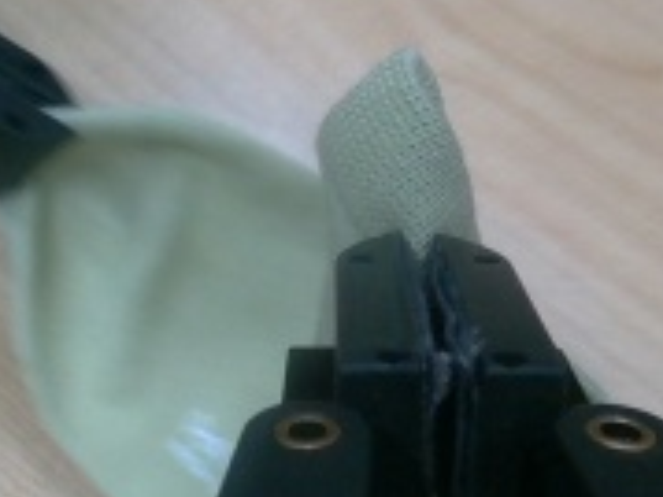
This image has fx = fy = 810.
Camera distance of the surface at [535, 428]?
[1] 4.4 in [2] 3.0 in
2
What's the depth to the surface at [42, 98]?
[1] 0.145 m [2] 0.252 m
1
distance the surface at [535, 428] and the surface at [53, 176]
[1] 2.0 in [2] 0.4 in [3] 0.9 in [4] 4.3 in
4
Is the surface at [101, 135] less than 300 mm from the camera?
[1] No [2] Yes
2
